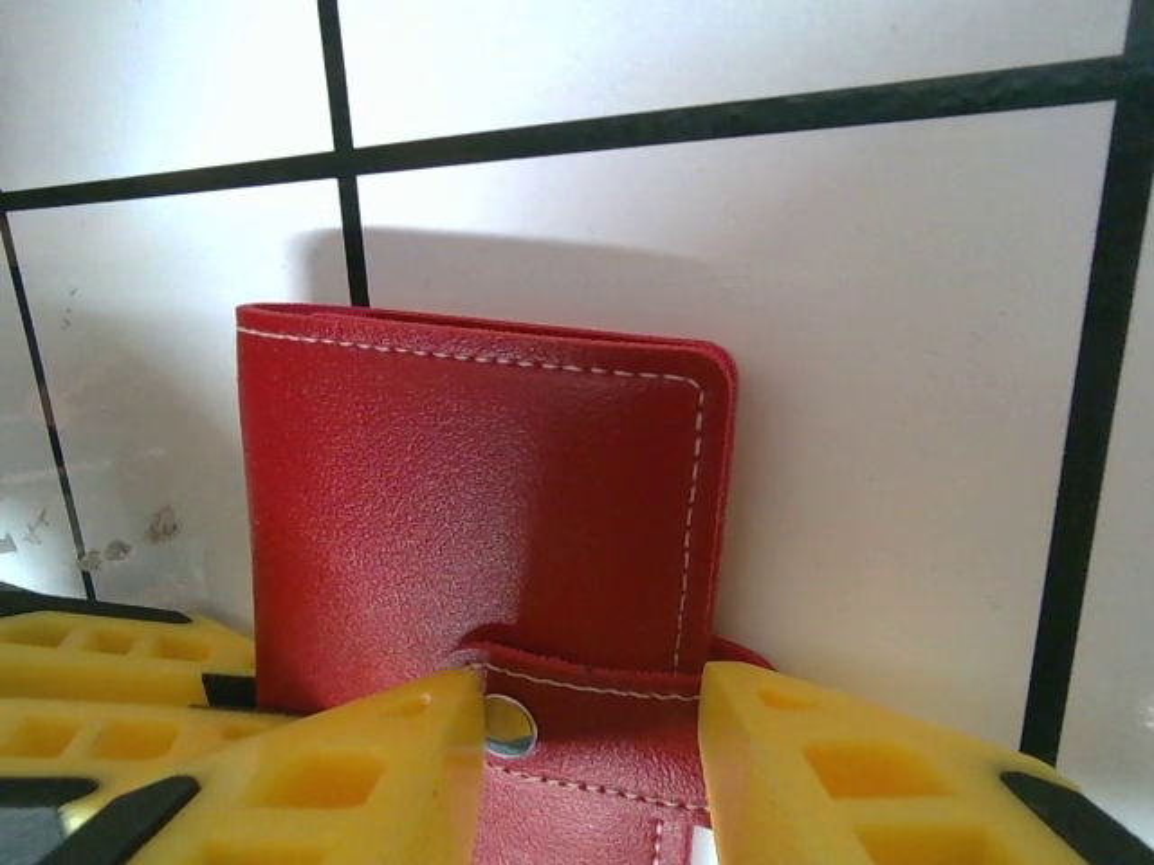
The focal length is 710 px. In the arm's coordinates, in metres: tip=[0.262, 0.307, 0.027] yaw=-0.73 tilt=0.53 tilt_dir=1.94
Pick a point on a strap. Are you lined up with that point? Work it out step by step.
Strap: pixel (595, 692)
Spot straight below the gripper: (592, 702)
Gap right in the picture ≈ 0.000 m
Gap up in the picture ≈ 0.001 m
Picture right, in the arm's axes = (cos(yaw), sin(yaw)) = (cos(-0.73), sin(-0.73)) = (0.745, -0.667)
Picture up, in the arm's axes = (-sin(yaw), cos(yaw)) = (0.667, 0.745)
Move = gap right · picture right + gap up · picture up = 0.000 · (0.745, -0.667) + 0.001 · (0.667, 0.745) = (0.001, 0.001) m
New position = tip + move = (0.262, 0.307) + (0.001, 0.001) = (0.263, 0.308) m
Distance to move = √(0.001² + 0.001²) = 0.001 m
Lined up (within 0.02 m)? 0.001 < 0.02, so yes
